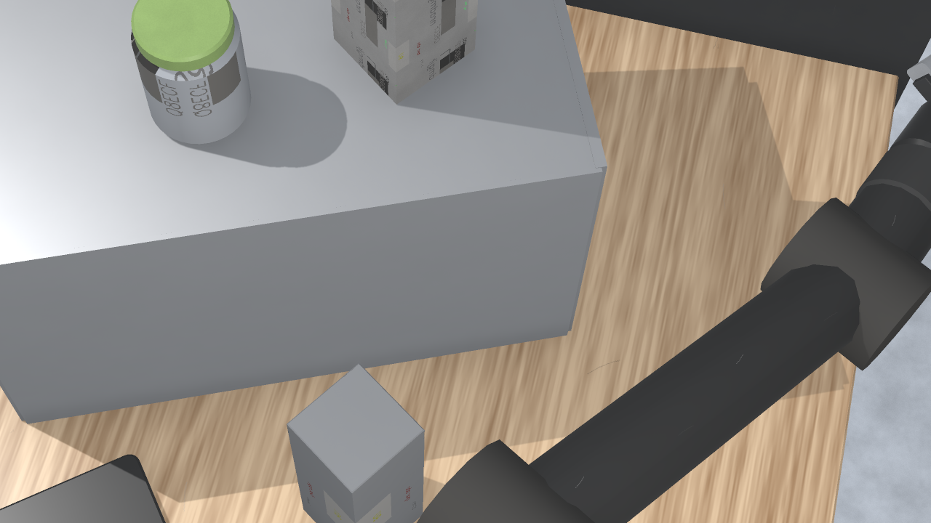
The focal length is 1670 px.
Which object lies further away from the lens, the jar at [191, 67] or the spot at [217, 347]? -> spot at [217, 347]
What's the depth to the box at [358, 455] (millimetres)? Digits only. -> 1153
Depth-wise, which is further back, the spot at [873, 354] or the spot at [51, 427]? -> spot at [51, 427]
How far is the spot at [89, 209] from me, looking through this camera (millimetres)? Digits only. -> 1131
What is the true 3D distance from the jar at [191, 67] to the box at [358, 455] (millimetres)? Digits only. -> 290
depth of the spot at [653, 489]
Measure in millimetres. Digits only. -> 971
What distance is the spot at [481, 83] from the camera at (millimetres)? Digits only. -> 1182
Find the depth of the spot at [323, 171]. Measure in millimetres. Digits only. -> 1149
